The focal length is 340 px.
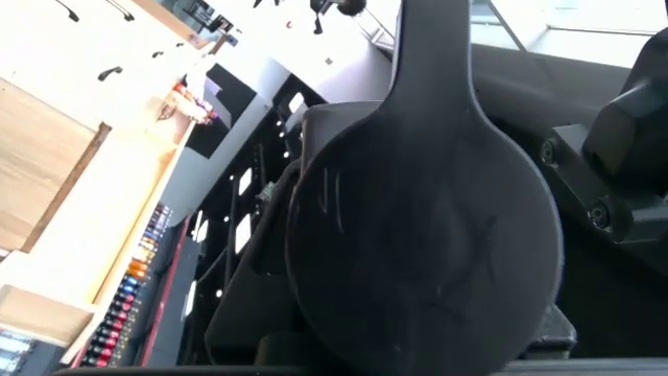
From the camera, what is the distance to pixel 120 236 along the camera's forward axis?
0.86m

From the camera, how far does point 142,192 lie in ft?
3.39
